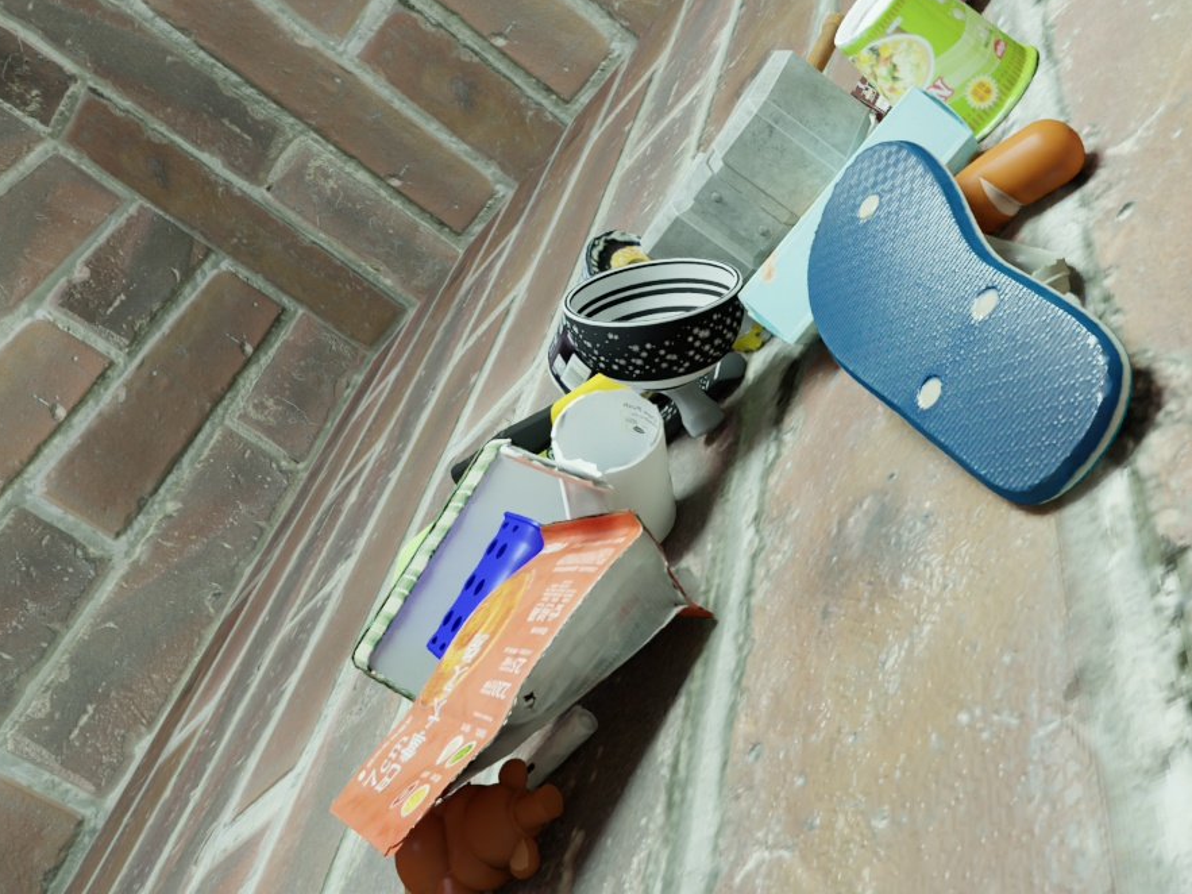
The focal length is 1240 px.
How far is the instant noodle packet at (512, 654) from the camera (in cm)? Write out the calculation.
Edge pixels: (331, 806), (662, 554)
Actual size ≈ 24.5 cm
Apparent size = √((662 − 331)² + (806 − 554)²) = 416 px
Depth = focal length × actual size ÷ apparent size = 1240 × 24.5 ÷ 416 = 73.0 cm
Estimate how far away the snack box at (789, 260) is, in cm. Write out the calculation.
Edge pixels: (953, 110), (762, 325)
Actual size ≈ 18.4 cm
Apparent size = √((953 − 762)² + (325 − 110)²) = 288 px
Depth = focal length × actual size ÷ apparent size = 1240 × 18.4 ÷ 288 = 79.2 cm
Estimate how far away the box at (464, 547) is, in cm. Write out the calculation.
Edge pixels: (539, 467), (369, 676)
Actual size ≈ 20.6 cm
Apparent size = √((539 − 369)² + (676 − 467)²) = 269 px
Depth = focal length × actual size ÷ apparent size = 1240 × 20.6 ÷ 269 = 95.0 cm
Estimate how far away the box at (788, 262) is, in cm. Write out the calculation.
Edge pixels: (841, 166), (810, 338)
Actual size ≈ 13.6 cm
Apparent size = √((841 − 810)² + (338 − 166)²) = 175 px
Depth = focal length × actual size ÷ apparent size = 1240 × 13.6 ÷ 175 = 96.4 cm
